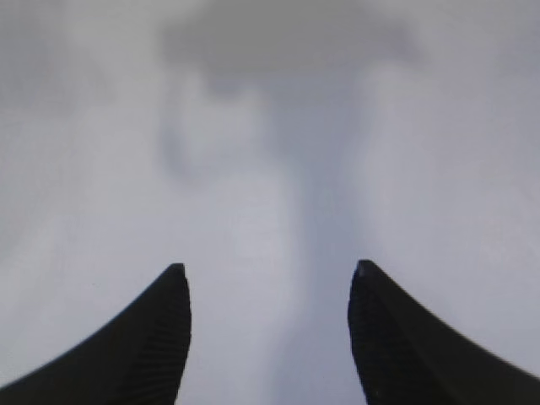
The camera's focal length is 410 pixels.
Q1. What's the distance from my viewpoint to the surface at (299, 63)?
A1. 28.6 cm

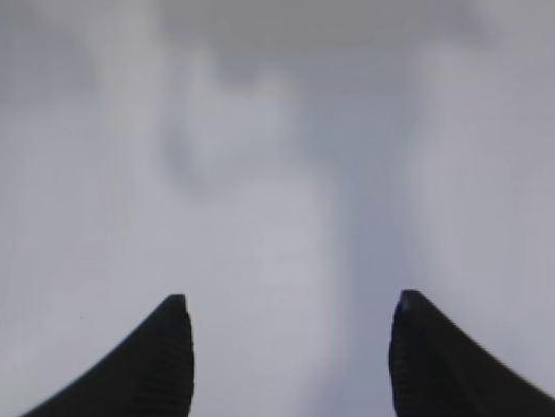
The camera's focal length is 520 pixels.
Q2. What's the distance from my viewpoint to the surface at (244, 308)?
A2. 31.7 cm

